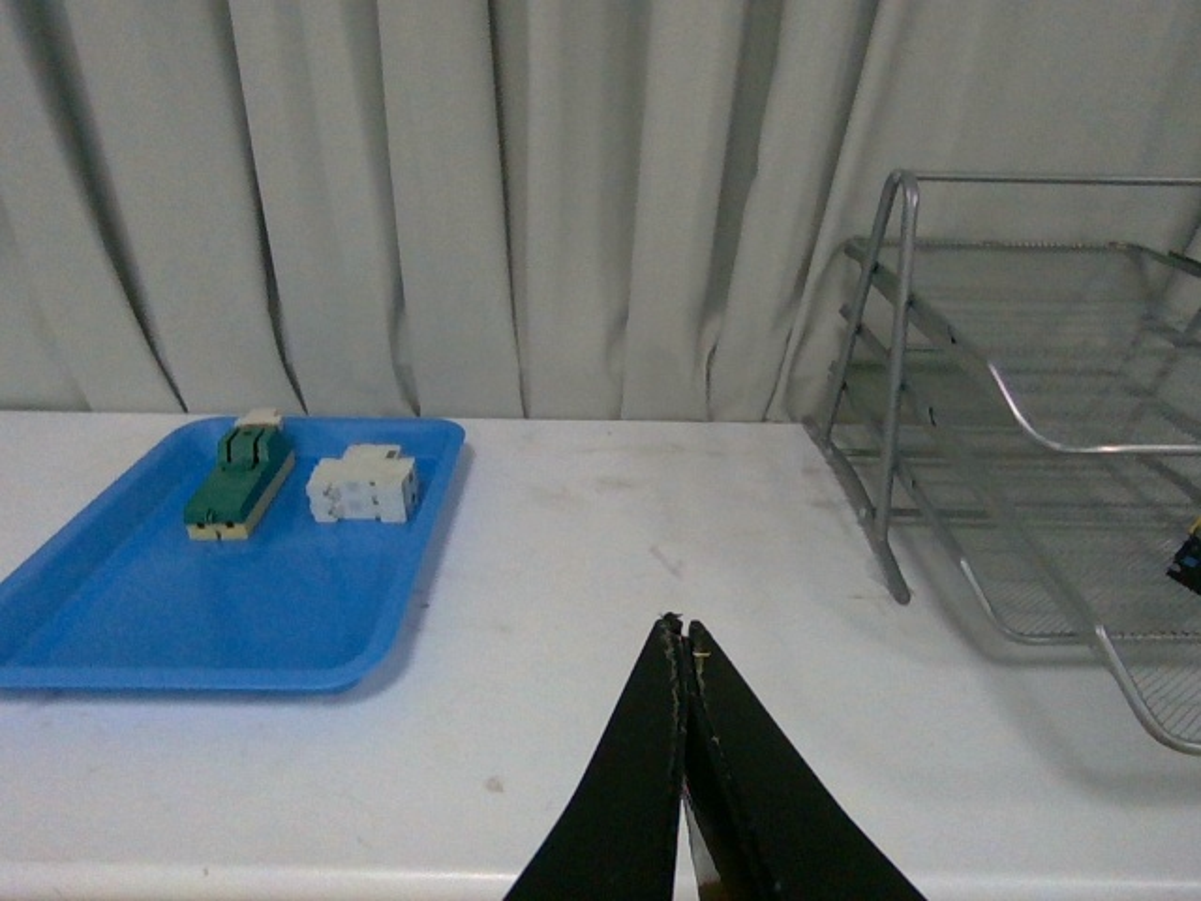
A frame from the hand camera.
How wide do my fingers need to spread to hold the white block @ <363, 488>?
8.1 centimeters

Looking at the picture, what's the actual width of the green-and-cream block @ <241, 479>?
5.5 centimeters

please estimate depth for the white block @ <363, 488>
57.2 centimeters

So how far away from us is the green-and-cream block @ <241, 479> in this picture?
58.5 centimeters

